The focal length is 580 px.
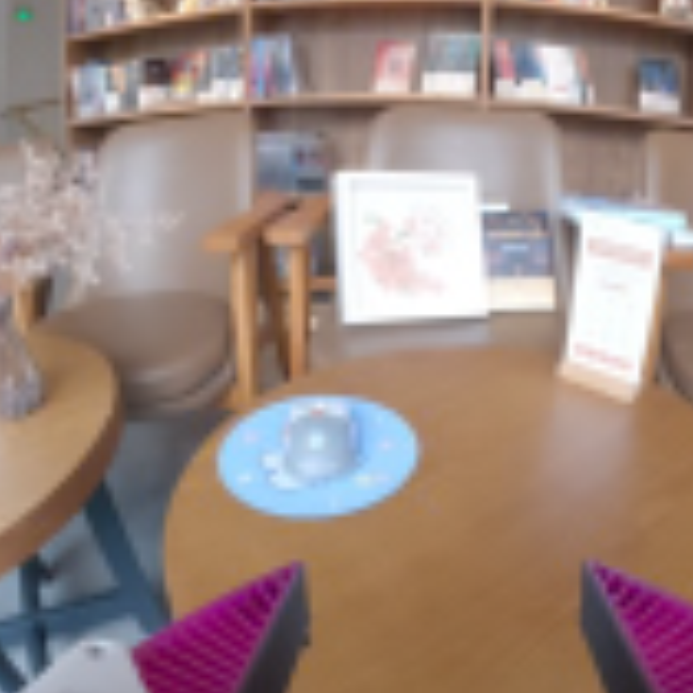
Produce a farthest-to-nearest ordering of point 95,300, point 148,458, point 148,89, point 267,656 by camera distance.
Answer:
point 148,89 → point 148,458 → point 95,300 → point 267,656

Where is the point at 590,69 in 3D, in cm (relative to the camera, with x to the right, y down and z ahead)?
(91.9, -111.0, 194.6)

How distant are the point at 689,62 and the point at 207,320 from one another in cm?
206.9

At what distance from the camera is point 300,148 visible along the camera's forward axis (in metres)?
2.078

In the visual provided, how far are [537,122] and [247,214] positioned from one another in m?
0.663

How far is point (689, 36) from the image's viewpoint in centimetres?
176.2

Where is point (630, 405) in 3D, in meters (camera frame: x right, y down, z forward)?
(0.333, 0.071, 0.624)

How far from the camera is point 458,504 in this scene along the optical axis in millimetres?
499

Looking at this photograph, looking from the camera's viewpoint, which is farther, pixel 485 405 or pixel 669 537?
pixel 485 405

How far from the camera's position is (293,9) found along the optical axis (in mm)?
1927

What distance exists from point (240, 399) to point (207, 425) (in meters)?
0.472

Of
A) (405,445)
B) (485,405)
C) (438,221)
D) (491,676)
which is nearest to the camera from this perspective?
(491,676)

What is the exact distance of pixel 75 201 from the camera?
0.585m

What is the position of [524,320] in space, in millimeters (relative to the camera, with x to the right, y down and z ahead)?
(341, -52, 1076)

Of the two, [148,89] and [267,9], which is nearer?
[267,9]

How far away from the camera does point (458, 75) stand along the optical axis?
6.111 ft

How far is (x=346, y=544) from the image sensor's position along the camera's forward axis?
46.2cm

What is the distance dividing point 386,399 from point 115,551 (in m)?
0.512

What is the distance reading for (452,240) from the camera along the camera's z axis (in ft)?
3.642

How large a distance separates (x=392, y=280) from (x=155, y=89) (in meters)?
1.651

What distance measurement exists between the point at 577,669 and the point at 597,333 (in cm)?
42.9

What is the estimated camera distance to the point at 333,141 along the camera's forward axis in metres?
2.288

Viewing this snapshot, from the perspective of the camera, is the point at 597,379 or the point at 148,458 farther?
the point at 148,458
